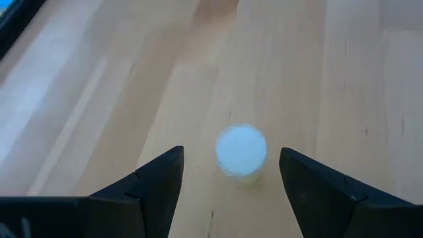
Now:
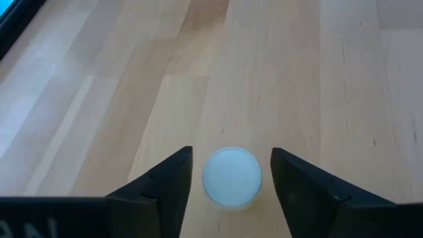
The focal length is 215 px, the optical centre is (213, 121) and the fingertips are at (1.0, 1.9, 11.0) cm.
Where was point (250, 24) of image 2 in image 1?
[259, 19]
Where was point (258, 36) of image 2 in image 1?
[266, 32]
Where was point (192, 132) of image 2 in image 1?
[199, 123]
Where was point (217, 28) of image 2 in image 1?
[228, 21]
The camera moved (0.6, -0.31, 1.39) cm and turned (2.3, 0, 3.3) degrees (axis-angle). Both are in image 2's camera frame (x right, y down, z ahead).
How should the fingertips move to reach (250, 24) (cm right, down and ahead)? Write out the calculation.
Match in image 1: (259, 19)
Lens distortion: small
Without the rotation = (259, 19) rotated by (-2.3, 0, -3.3) degrees = (253, 27)
Disparity in x = 253 - 250 = 3 px, too small to triangulate
Estimated depth ≈ 21.8 cm
Right of the camera = (x - centre x) × depth / focal length = (250 - 213) × 21.8 / 215 = 3.8 cm
Down from the camera = (y - centre y) × depth / focal length = (24 - 121) × 21.8 / 215 = -9.8 cm
Offset = (right, down, depth) - fingertips = (3.8, -9.8, 21.8) - (1.0, 1.9, 11.0) = (2.8, -11.7, 10.8) cm
Between the fingers? no
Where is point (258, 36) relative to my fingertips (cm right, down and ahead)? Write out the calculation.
Match in image 1: (266, 32)
Lens distortion: small
Without the rotation = (266, 32) rotated by (-2.3, 0, -3.3) degrees = (260, 39)
Disparity in y = 39 - 36 = 3 px, too small to triangulate
Estimated depth ≈ 20.8 cm
Right of the camera = (x - centre x) × depth / focal length = (258 - 213) × 20.8 / 215 = 4.4 cm
Down from the camera = (y - centre y) × depth / focal length = (36 - 121) × 20.8 / 215 = -8.2 cm
Offset = (right, down, depth) - fingertips = (4.4, -8.2, 20.8) - (1.0, 1.9, 11.0) = (3.4, -10.1, 9.8) cm
Between the fingers? no
